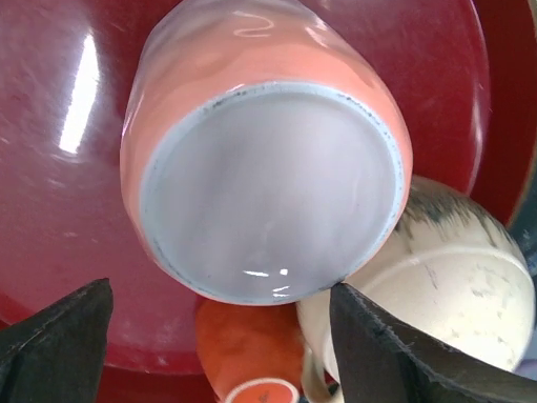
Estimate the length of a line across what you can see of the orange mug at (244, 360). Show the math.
Real span ~ 5.4 cm
Endpoints: (200, 358), (302, 364)
Span in the image = sqrt((302 - 200)**2 + (364 - 358)**2) = 102 px
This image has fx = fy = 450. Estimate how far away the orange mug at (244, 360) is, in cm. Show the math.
Distance = focal length * real span / span in the image = 450 * 5.4 / 102 = 23.8 cm
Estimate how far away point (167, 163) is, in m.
0.106
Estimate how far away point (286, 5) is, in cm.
15.3
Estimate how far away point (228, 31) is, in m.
0.118
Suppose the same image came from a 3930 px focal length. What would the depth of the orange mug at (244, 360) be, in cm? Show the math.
Distance = focal length * real span / span in the image = 3930 * 5.4 / 102 = 208.1 cm
